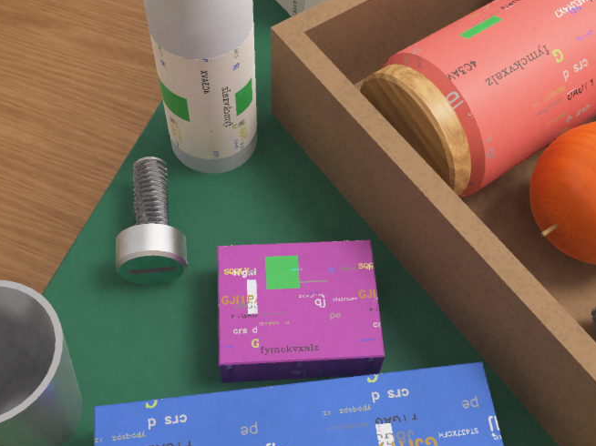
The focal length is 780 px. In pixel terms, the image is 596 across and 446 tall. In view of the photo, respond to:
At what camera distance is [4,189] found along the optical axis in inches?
46.21

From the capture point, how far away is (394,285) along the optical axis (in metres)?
0.440

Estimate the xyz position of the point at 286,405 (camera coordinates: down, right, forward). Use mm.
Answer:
(86, -5, 365)

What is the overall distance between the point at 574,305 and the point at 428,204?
0.117 meters

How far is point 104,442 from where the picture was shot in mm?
354

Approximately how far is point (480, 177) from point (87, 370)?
0.763 ft

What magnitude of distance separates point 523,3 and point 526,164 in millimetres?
101

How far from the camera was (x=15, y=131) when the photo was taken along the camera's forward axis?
122.9cm

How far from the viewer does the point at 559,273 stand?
44.3 cm

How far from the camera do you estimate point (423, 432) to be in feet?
1.180

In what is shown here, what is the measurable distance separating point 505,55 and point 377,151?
8.5 centimetres

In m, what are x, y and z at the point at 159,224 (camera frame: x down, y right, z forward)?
(0.001, -0.074, 0.413)

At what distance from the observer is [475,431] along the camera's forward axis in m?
0.360

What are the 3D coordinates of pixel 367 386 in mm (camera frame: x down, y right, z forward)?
(78, 33, 370)

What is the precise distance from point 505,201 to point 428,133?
0.093 m

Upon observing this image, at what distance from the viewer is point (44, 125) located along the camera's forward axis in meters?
1.237

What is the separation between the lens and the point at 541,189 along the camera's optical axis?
415 mm
